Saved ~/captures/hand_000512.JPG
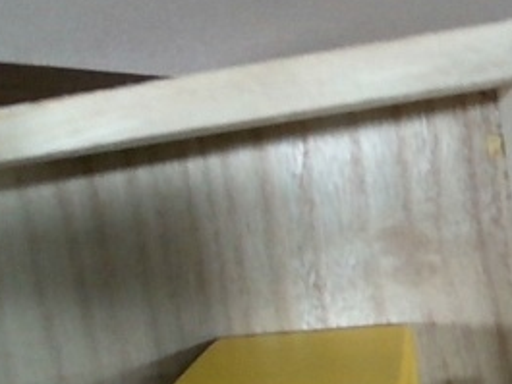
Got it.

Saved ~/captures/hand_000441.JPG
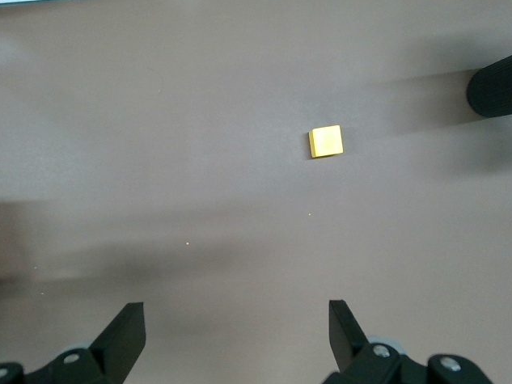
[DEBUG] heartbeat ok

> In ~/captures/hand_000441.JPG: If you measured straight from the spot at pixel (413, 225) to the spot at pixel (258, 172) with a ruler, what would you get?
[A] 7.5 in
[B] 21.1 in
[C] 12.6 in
C
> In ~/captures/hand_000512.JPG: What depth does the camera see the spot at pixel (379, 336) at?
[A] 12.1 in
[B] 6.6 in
B
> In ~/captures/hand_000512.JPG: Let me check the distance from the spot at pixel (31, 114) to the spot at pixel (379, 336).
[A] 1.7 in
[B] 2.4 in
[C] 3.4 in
C
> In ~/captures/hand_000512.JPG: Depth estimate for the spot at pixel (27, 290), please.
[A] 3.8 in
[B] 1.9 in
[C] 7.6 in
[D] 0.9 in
C
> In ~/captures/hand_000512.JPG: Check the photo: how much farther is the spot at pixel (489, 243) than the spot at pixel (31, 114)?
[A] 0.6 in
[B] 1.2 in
B
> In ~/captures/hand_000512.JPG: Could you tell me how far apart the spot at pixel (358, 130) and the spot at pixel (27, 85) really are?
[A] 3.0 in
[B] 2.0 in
A
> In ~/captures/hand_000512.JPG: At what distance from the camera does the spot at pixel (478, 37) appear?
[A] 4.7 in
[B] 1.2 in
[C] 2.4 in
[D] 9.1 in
A
